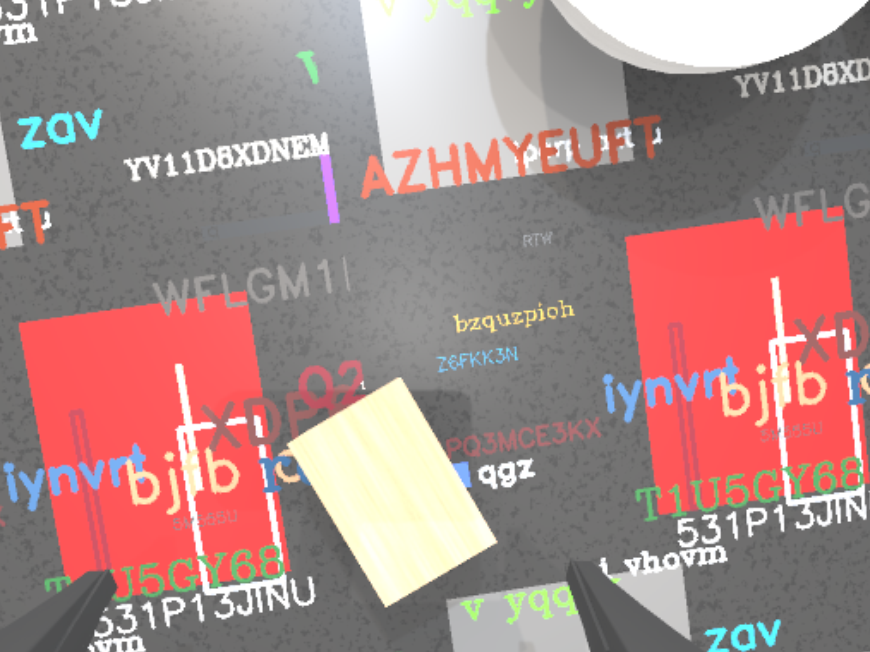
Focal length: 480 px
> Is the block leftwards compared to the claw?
No
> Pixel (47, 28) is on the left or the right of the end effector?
Left
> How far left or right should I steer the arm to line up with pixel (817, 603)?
139 millimetres to the right
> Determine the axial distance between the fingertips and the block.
21 millimetres
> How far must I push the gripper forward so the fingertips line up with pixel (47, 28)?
99 millimetres
